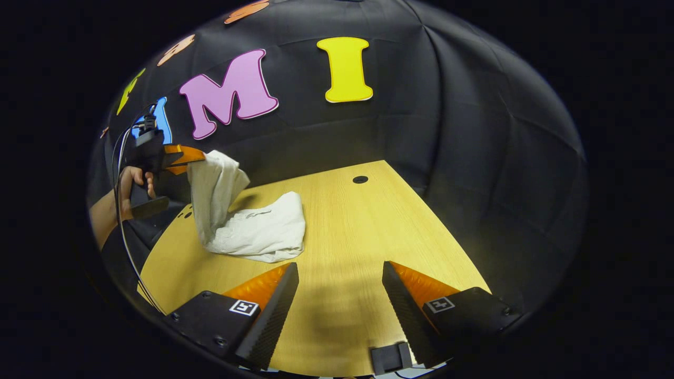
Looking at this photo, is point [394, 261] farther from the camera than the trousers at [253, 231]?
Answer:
No
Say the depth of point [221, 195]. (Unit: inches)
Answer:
About 15.9 inches
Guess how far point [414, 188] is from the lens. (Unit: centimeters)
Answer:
About 73.3 centimeters
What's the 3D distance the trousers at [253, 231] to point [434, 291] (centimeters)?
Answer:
About 42.1 centimeters
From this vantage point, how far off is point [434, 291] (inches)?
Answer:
About 3.1 inches
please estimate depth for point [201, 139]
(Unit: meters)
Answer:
About 0.460 meters
